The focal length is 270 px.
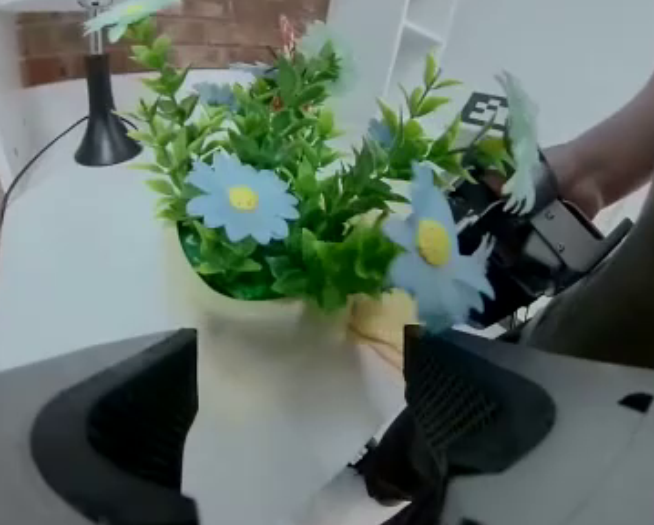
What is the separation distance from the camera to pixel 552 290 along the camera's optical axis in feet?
0.586

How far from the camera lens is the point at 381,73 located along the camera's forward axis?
1.823 ft

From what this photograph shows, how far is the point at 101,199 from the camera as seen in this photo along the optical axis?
23.7 cm

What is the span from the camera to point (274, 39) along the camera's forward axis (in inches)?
22.62

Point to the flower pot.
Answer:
[275,370]

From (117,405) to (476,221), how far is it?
200 millimetres

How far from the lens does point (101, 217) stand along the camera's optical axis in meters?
0.222

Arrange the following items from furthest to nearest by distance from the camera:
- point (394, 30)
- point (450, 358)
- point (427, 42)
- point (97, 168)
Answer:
point (427, 42), point (394, 30), point (97, 168), point (450, 358)

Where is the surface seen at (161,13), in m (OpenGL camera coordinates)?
(-0.340, 0.492, -0.354)

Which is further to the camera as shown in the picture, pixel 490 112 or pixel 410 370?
pixel 490 112

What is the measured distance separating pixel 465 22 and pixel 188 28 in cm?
77.4

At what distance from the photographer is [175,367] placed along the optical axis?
0.072 m

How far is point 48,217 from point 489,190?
392 mm

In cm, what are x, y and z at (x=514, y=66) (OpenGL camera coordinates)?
(54.2, 50.9, -56.4)

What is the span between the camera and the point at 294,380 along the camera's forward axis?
0.171 metres

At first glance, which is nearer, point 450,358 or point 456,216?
point 450,358

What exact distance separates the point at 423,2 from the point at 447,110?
13.71 inches

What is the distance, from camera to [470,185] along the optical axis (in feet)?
0.567
